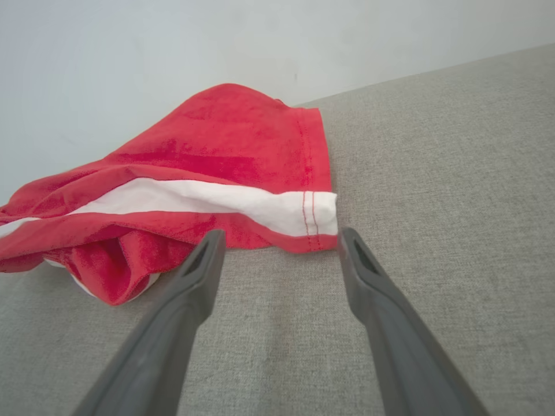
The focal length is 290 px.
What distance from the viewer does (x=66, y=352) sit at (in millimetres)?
189

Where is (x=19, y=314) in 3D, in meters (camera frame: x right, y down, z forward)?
(-0.219, 0.090, 0.237)

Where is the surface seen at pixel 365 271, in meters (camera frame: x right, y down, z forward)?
(0.027, 0.020, 0.086)

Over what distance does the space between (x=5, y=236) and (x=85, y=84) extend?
0.527 meters

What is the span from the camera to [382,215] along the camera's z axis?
178mm

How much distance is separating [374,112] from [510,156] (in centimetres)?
13.6

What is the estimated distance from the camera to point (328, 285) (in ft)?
0.510

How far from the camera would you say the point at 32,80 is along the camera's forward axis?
64.4 cm

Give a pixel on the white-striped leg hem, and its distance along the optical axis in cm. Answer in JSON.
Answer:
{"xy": [320, 213], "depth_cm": 14.6}

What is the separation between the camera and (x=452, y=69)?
12.54 inches

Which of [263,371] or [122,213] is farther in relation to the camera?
[122,213]

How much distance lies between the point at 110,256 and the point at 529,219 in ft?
0.846

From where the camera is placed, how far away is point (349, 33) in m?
0.481

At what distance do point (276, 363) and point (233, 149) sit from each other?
0.469ft

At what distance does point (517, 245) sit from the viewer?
0.445ft

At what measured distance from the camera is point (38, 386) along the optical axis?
7.01 inches

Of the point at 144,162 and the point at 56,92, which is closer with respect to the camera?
the point at 144,162

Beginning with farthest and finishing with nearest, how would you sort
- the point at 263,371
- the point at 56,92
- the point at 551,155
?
1. the point at 56,92
2. the point at 551,155
3. the point at 263,371
